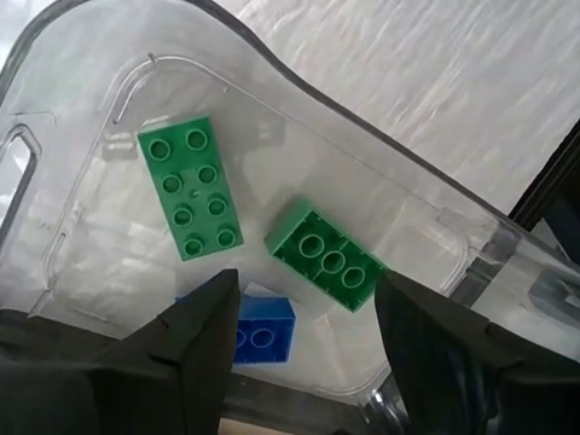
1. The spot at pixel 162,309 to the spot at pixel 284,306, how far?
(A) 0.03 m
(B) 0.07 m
B
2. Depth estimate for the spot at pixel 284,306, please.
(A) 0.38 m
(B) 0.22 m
B
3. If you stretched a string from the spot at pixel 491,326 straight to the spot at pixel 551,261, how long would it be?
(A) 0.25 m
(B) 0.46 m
A
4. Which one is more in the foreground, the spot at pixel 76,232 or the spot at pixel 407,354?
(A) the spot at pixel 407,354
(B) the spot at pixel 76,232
A
